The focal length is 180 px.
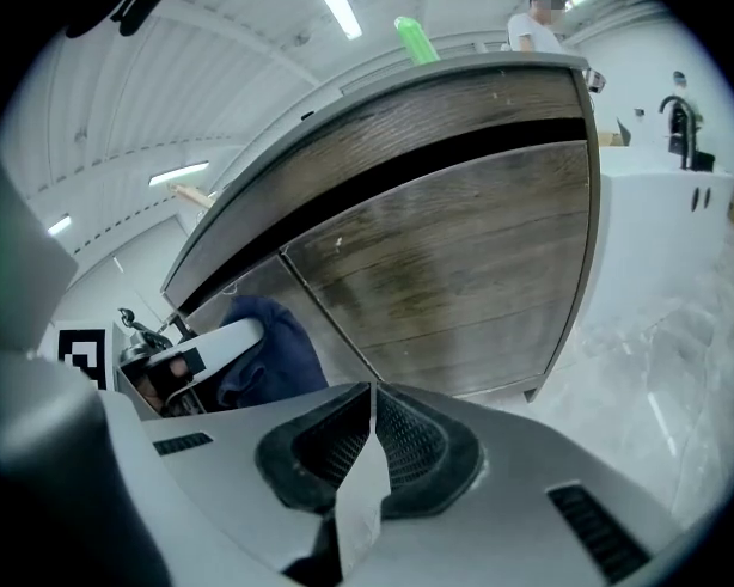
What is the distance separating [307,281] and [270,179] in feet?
0.408

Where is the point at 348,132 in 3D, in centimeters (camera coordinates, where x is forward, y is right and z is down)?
(12.1, -1.7, -13.4)

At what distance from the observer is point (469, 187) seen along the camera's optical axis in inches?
5.39

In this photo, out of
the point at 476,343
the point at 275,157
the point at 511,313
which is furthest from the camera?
the point at 476,343

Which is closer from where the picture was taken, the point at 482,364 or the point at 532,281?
the point at 532,281

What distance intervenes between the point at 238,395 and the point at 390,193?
0.235 metres

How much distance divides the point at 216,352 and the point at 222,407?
71 mm

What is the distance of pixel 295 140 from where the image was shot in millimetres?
127

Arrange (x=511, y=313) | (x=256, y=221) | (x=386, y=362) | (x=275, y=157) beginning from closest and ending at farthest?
(x=275, y=157), (x=256, y=221), (x=511, y=313), (x=386, y=362)

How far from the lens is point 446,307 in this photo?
8.76 inches

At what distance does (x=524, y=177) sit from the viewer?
0.119 m

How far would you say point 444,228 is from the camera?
165 millimetres

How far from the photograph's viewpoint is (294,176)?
0.148 meters

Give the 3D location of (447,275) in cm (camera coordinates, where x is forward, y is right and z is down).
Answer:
(19.5, 9.2, -2.1)

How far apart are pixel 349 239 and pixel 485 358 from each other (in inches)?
11.87

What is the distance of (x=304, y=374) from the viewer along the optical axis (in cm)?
17.7

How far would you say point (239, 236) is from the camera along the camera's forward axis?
192 millimetres

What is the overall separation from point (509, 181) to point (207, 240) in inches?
14.23

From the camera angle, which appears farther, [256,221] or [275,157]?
[256,221]

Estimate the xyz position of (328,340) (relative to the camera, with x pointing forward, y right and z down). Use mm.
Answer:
(293, -65, 77)

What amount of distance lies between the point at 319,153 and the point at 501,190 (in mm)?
169

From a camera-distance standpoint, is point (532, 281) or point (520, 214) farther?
point (532, 281)

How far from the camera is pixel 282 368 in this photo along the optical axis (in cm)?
16.4
